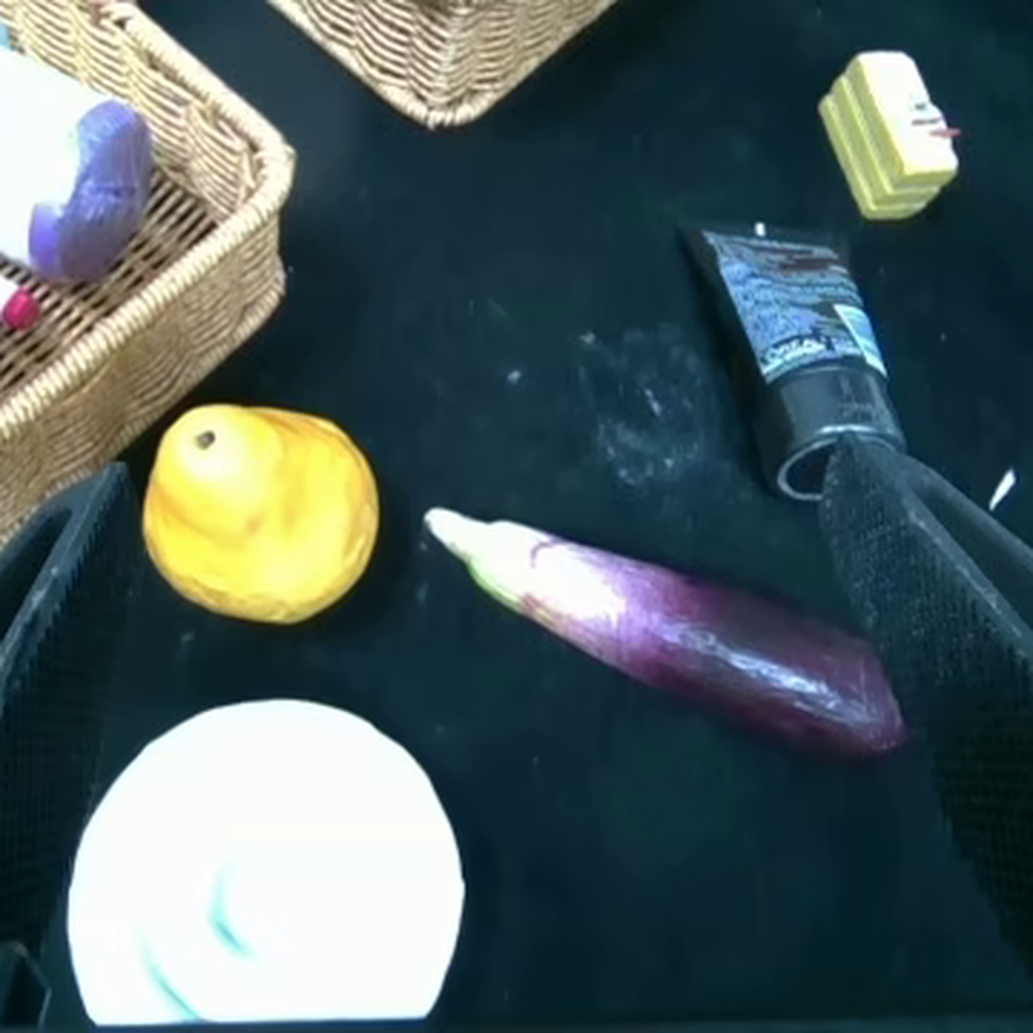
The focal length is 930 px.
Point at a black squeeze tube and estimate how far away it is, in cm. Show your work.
Position in the image: (779, 276)
Edges: (738, 368), (868, 324)
Span in pixels = √((868 − 738)² + (368 − 324)²) = 137 px
True span ≈ 5.1 cm
Distance from the camera = focal length × true span / span in pixels = 930 × 5.1 / 137 = 34.6 cm
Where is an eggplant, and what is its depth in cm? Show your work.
Position in the image: (695, 635)
Edges: (643, 682), (686, 578)
Span in pixels = √((686 − 643)² + (682 − 578)²) = 113 px
True span ≈ 3.6 cm
Distance from the camera = focal length × true span / span in pixels = 930 × 3.6 / 113 = 29.6 cm
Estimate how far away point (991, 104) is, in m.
0.448
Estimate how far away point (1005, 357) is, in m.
0.396
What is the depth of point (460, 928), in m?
0.286
